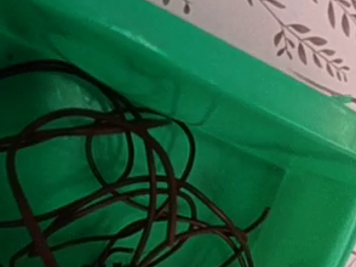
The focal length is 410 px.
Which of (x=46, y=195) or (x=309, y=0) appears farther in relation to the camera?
(x=309, y=0)

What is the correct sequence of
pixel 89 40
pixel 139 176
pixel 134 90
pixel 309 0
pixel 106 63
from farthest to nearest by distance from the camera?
pixel 309 0 > pixel 139 176 > pixel 134 90 > pixel 106 63 > pixel 89 40

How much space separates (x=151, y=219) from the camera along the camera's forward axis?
14.7 cm

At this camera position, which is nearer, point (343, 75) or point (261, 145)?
point (261, 145)

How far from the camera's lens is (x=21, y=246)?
0.476ft

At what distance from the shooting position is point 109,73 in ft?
0.389

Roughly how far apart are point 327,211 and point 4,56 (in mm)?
129

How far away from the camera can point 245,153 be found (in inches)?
6.51

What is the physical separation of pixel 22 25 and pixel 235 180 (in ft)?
0.331

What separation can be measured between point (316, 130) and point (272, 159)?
0.249 feet

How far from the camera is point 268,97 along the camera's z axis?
0.084 meters

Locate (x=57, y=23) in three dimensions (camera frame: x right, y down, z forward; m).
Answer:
(-0.026, -0.024, 0.084)

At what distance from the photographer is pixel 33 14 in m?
0.084

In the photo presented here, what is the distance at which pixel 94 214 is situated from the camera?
0.492ft

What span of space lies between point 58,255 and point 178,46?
104mm

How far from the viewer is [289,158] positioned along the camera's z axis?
14.5 centimetres

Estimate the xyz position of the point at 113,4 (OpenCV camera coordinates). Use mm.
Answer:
(-12, -24, 74)
